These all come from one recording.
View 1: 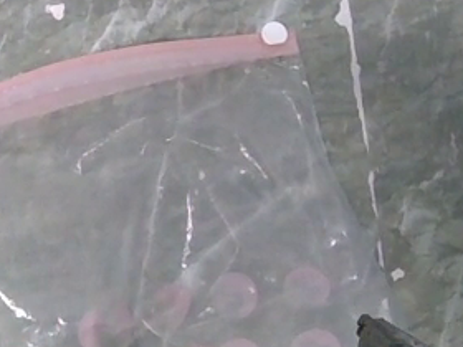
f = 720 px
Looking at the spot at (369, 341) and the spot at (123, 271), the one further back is the spot at (123, 271).
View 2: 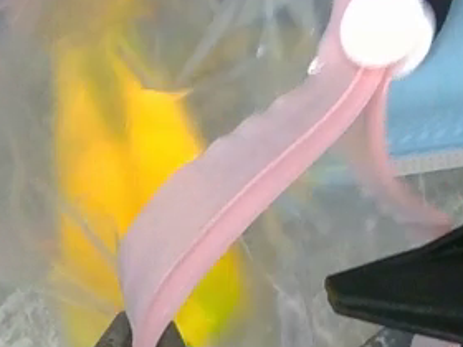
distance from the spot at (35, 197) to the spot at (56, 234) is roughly 3 centimetres
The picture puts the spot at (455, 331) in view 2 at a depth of 17 centimetres.
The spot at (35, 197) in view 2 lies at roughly 46 centimetres from the camera.
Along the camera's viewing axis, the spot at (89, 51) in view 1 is 44 centimetres out.
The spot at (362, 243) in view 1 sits 42 centimetres from the camera.
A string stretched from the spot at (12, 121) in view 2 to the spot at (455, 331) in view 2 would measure 36 centimetres.
